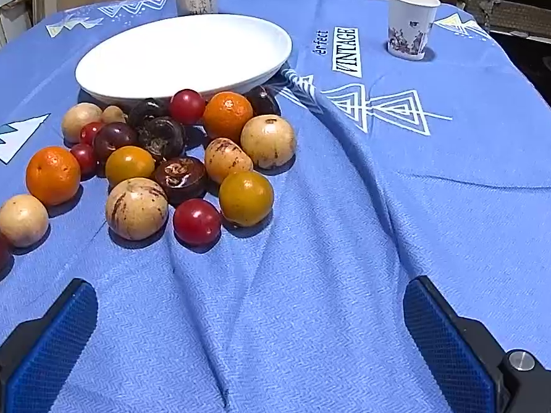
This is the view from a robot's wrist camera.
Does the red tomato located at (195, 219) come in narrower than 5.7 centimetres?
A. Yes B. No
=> A. Yes
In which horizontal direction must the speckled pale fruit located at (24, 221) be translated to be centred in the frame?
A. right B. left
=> A. right
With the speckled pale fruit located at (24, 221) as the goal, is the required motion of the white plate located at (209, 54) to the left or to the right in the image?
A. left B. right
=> A. left
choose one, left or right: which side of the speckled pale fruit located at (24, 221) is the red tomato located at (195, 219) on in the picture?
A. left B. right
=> B. right
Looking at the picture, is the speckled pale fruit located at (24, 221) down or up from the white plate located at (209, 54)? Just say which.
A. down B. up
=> A. down
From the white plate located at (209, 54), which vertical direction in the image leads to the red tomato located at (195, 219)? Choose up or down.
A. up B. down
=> B. down
